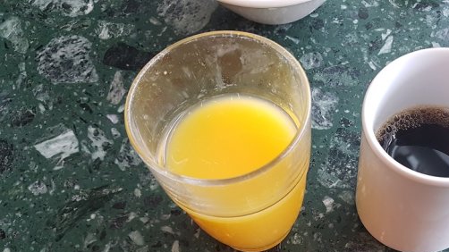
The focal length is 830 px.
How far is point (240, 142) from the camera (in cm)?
42.2
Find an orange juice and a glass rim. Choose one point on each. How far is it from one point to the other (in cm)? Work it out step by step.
Orange juice: pixel (240, 155), depth ~ 41.7 cm
Glass rim: pixel (233, 179), depth ~ 36.8 cm
Gap in the image plane ~ 1.5 cm
Depth gap = 41.7 - 36.8 = 4.9 cm
Total distance = sqrt(gap in the image plane**2 + depth gap**2) = sqrt(1.5**2 + 4.9**2) = 5.1 cm
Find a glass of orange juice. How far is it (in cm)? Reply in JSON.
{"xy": [225, 133], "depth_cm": 42.8}
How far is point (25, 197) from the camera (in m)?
0.471
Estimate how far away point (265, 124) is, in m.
0.430
